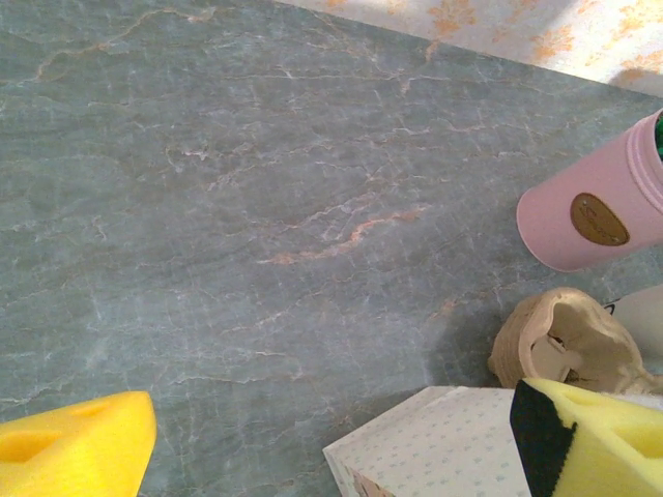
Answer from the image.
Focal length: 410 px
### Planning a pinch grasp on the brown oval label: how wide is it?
3.5 cm

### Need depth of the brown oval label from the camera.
36.6 cm

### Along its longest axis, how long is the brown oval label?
5.6 cm

